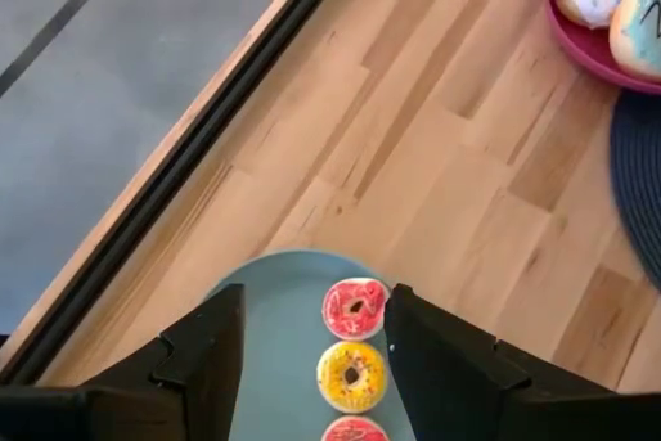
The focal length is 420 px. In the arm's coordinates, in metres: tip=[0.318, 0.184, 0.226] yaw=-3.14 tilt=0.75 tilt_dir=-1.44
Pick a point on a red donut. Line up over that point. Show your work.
Red donut: pixel (355, 297)
Going straight down, the gripper lands at: (333, 369)
Gap right in the picture: about 0.018 m
Gap up in the picture: about 0.049 m
Picture right, in the arm's axes = (cos(yaw), sin(yaw)) = (cos(-3.14), sin(-3.14)) = (-1.000, -0.002)
Picture up, in the arm's axes = (-sin(yaw), cos(yaw)) = (0.002, -1.000)
Move = gap right * picture right + gap up * picture up = 0.018 * (-1.000, -0.002) + 0.049 * (0.002, -1.000) = (-0.018, -0.049) m
Goal = tip + move = (0.318, 0.184) + (-0.018, -0.049) = (0.300, 0.135) m
Distance to move = sqrt((-0.018)^2 + (-0.049)^2) = 0.052 m
Lined up before moving (within 0.02 m)? 0.052 >= 0.02, so no
